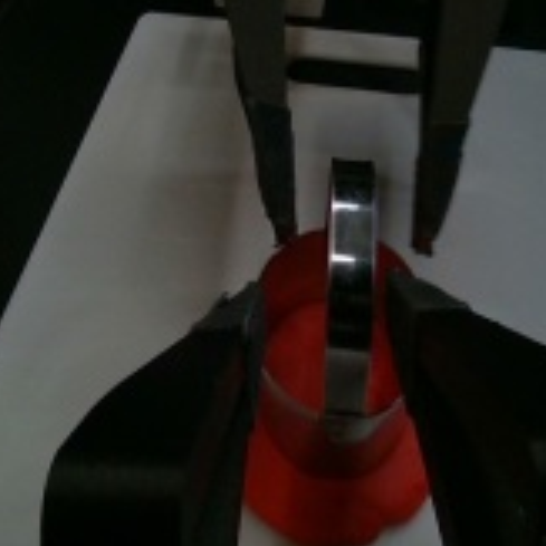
depth from camera for the cutter near 343,323 13.3 cm.
Report the depth value at the spot at pixel 8,152. 28.4 cm.
Depth of the spot at pixel 336,540 from the viewer? It's about 18.0 cm away.
The spot at pixel 517,38 and the spot at pixel 262,242: which one is nearer to the camera? The spot at pixel 262,242 is closer to the camera.
The spot at pixel 386,189: less than 10 cm from camera? No
How far away does the spot at pixel 406,306 sit from the point where this was shot? Looks like 12.1 cm.
How far from the camera would you say the spot at pixel 484,128 is? Roughly 28.5 cm from the viewpoint.
